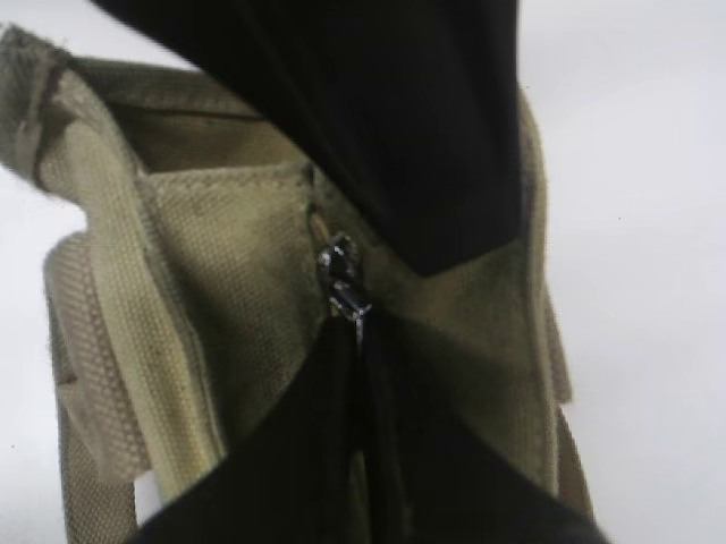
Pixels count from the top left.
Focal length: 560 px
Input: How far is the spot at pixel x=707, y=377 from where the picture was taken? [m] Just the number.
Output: 0.304
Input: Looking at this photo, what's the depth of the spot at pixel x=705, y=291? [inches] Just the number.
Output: 12.3
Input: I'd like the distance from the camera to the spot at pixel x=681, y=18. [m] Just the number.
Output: 0.334
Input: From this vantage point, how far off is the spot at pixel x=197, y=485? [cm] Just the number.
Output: 6.6
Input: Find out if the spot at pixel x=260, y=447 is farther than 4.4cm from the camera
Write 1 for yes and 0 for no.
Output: 1
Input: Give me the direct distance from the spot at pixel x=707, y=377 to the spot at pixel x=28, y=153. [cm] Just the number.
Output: 32.9
